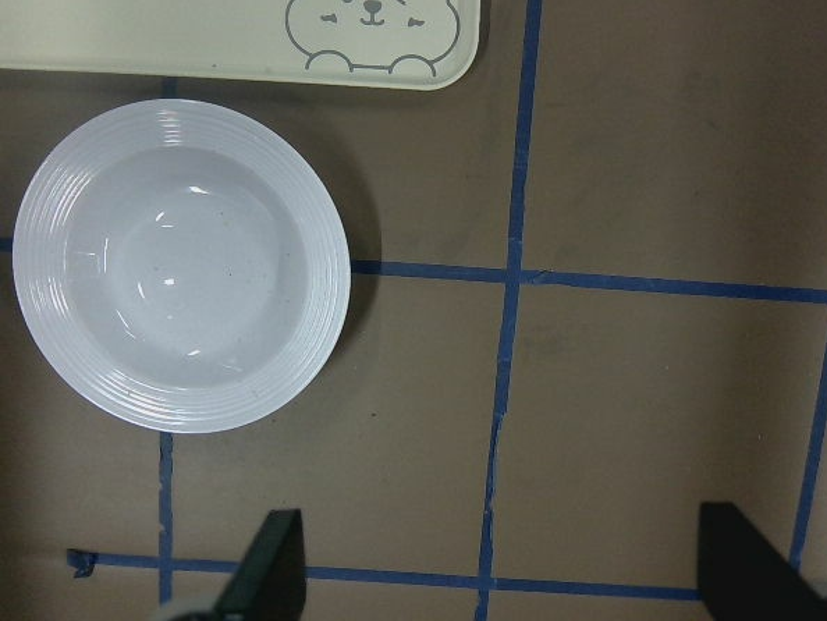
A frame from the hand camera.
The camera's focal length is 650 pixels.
Question: how much to move the arm left or right and up or down so it lines up with the plate at pixel x=181, y=258
Answer: I'd say 20.0 cm left and 4.5 cm up.

Question: How deep is the plate at pixel x=181, y=258 relative to the fingertips, in the gripper's pointing direction?
Answer: About 30.0 cm along the axis.

